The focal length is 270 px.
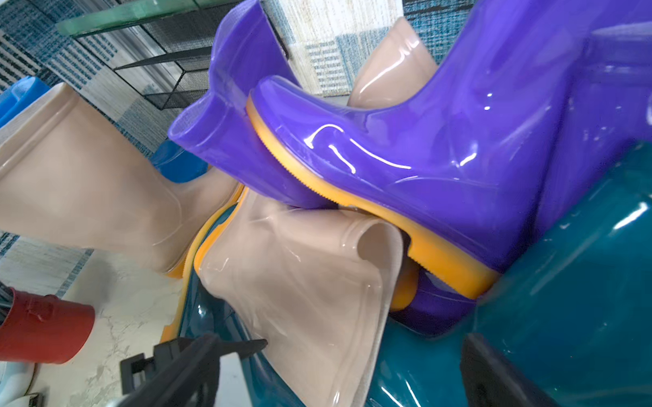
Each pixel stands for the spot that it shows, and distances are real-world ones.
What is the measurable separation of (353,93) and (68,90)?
0.320m

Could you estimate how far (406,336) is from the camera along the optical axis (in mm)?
241

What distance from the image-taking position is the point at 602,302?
0.416 ft

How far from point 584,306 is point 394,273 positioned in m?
0.119

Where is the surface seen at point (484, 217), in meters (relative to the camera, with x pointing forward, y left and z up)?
(0.174, -0.105, -0.009)

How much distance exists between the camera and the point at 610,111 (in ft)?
0.412

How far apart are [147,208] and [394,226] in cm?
36.2

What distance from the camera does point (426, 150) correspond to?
6.90 inches

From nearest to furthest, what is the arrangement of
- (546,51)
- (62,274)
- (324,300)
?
(546,51), (324,300), (62,274)

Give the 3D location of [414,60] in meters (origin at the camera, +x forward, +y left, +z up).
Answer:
(0.260, -0.087, 0.131)

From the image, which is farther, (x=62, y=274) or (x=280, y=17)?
(x=62, y=274)

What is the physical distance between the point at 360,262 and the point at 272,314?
0.128 meters

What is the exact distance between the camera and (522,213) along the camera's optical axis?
171 mm

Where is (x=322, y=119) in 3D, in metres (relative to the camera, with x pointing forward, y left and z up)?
(0.195, 0.002, 0.056)

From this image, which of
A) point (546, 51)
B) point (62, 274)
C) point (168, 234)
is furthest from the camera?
point (62, 274)

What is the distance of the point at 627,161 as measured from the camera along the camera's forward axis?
11.8 centimetres

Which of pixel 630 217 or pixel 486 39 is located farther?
pixel 486 39

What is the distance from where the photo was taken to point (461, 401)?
19.0 cm

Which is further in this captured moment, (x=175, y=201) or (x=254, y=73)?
(x=175, y=201)

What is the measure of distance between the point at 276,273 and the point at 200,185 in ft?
0.861

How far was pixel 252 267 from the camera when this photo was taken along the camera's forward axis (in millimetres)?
321

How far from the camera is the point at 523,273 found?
15.7 centimetres

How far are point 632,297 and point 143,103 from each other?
0.915m
